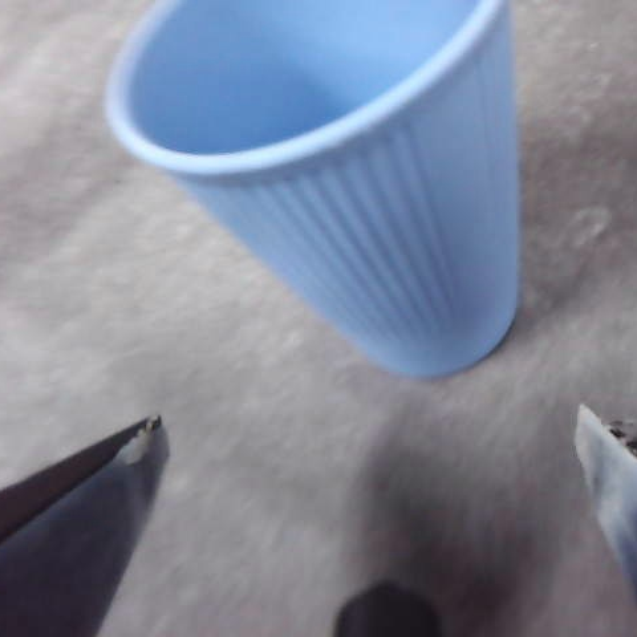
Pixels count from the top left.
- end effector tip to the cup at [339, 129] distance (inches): 2.8
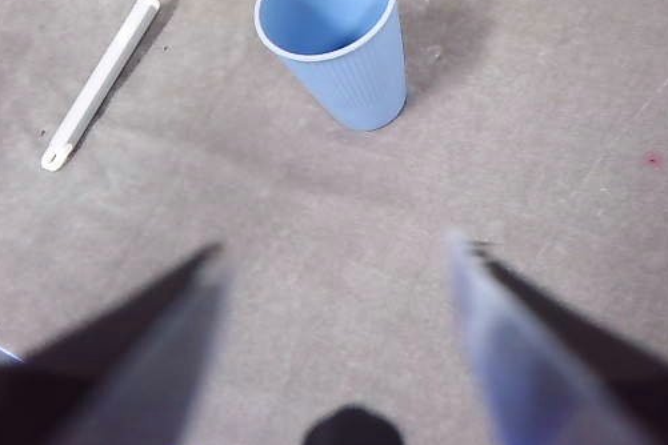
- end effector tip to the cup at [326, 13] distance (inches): 10.9
